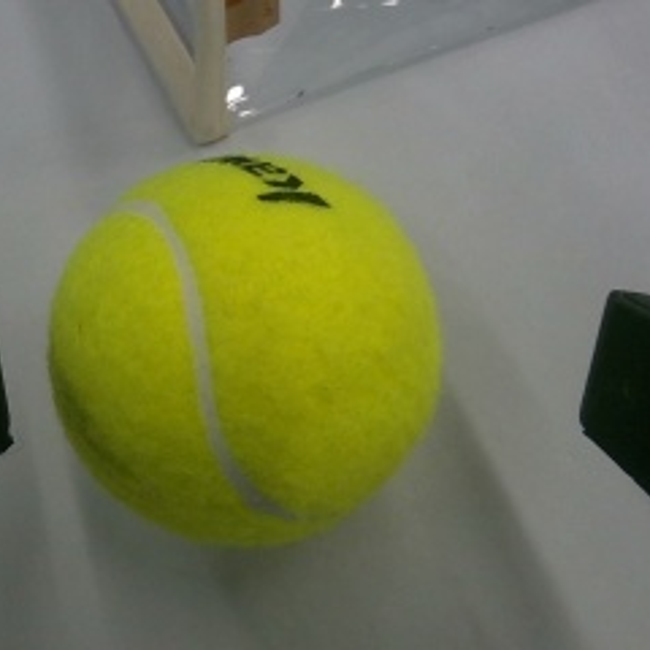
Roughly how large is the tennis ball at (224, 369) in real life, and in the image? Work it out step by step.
Actual span: about 6.0 cm
Edge pixels: (108, 486), (383, 210)
Span in the image = sqrt((383 - 108)^2 + (486 - 210)^2) = 390 px
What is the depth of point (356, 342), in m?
0.077
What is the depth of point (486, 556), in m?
0.119
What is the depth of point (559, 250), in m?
0.148
